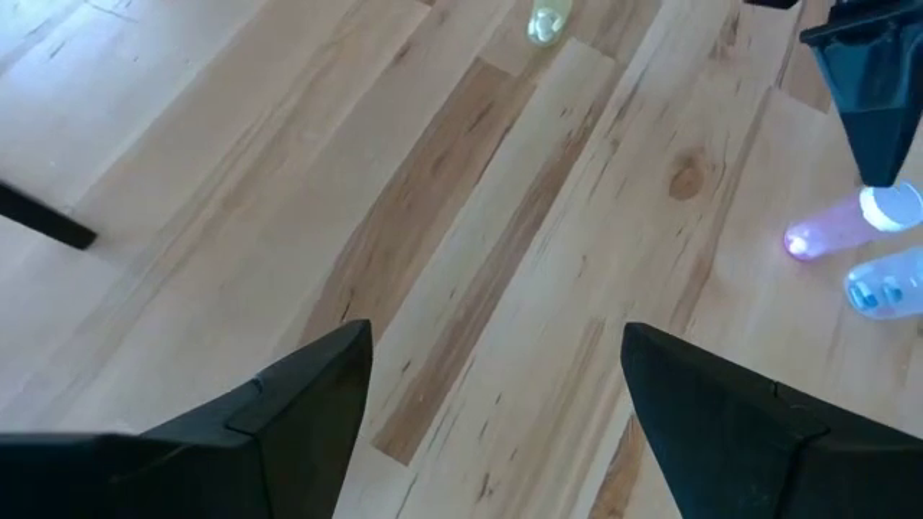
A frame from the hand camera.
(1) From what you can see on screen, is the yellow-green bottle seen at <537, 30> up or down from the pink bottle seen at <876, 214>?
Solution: Up.
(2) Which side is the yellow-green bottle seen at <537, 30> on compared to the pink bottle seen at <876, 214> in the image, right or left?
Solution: Left.
